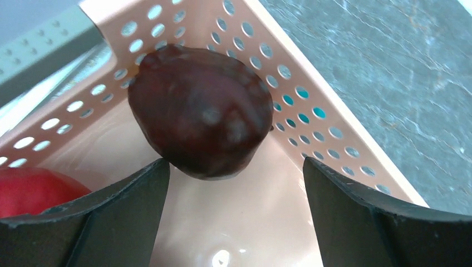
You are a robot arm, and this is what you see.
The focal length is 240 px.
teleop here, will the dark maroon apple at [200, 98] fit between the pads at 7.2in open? Yep.
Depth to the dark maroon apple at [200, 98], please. 0.120m.
